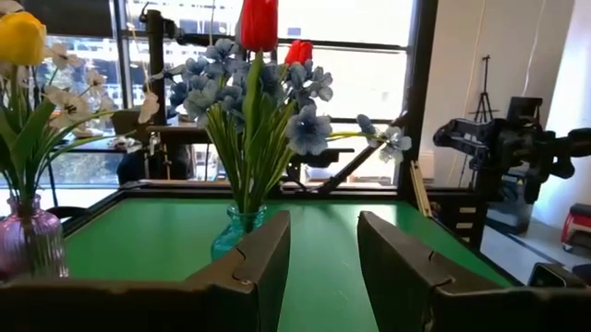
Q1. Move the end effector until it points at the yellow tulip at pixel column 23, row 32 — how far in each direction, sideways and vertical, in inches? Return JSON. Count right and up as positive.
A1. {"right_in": -10.1, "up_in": 3.1}

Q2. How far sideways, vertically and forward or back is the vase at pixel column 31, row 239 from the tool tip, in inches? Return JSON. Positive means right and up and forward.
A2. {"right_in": -12.0, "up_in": -5.1, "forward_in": 7.2}

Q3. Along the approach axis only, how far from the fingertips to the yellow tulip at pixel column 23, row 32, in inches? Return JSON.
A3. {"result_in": 7.7}

